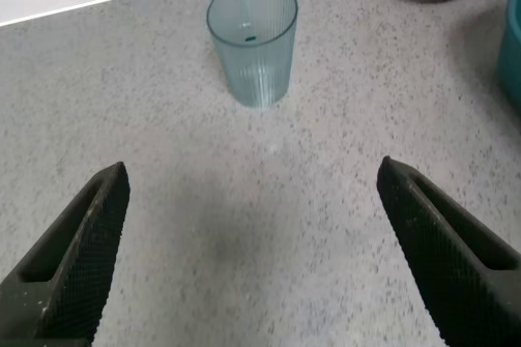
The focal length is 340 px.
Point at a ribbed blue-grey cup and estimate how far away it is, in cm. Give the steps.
Position in the image: (252, 25)
Edge pixels: (218, 53), (291, 53)
Apparent size = 291 - 218 = 73 px
Physical size ≈ 7.1 cm
Distance from the camera = focal length × physical size / apparent size = 340 × 7.1 / 73 = 33.1 cm
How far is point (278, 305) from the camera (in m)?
0.313
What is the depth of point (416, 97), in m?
0.367
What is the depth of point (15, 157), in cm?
42.4
